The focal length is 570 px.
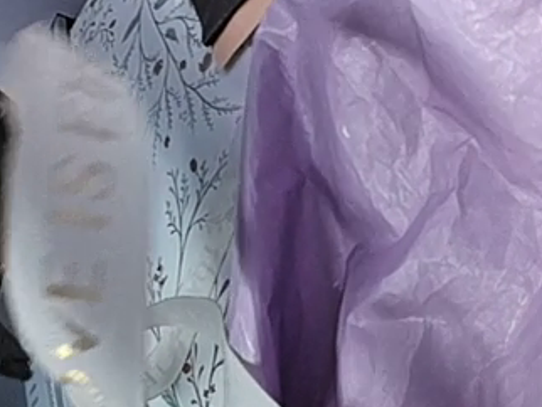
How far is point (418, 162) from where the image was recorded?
13.1 centimetres

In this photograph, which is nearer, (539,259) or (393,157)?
(539,259)

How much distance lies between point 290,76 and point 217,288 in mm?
127

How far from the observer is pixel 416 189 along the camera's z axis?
13.3cm

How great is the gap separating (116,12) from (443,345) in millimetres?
403

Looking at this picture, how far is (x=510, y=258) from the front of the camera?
0.356ft

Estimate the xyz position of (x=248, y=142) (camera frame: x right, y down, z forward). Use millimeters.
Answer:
(-6, -17, 156)

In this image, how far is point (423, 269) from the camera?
0.405 ft

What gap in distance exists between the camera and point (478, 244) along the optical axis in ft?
0.374

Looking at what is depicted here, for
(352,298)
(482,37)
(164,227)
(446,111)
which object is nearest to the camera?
(482,37)

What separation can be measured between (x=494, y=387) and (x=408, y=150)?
5.7cm

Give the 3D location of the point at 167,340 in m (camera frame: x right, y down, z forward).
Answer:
(-0.049, 0.063, 0.259)

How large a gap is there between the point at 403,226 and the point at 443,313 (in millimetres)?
25

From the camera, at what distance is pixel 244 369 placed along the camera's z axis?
0.150m

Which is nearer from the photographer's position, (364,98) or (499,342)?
(499,342)

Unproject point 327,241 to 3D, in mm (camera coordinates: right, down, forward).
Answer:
(15, 10, 157)

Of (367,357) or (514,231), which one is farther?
(367,357)

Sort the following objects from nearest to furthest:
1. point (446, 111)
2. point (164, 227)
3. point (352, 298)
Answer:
point (446, 111)
point (352, 298)
point (164, 227)

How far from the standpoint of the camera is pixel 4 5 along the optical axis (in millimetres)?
559

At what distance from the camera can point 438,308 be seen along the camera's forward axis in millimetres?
120

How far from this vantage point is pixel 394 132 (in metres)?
0.132

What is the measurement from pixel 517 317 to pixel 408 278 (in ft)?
0.091
